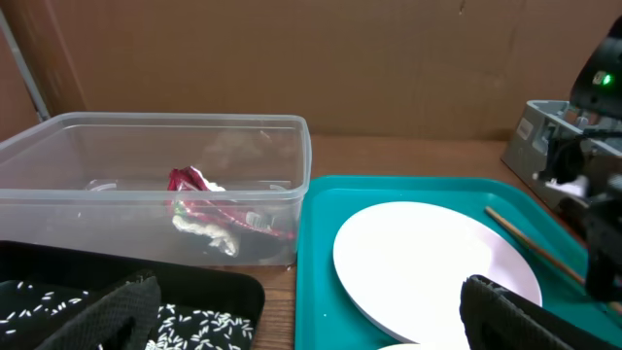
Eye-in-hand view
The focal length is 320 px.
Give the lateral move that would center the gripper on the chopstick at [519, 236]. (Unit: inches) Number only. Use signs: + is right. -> 9.4
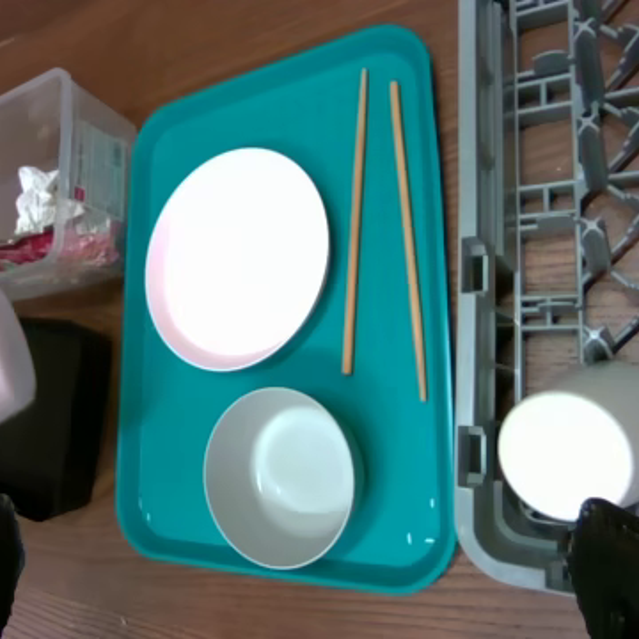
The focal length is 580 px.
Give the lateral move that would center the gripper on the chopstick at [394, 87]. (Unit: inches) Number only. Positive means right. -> 2.9
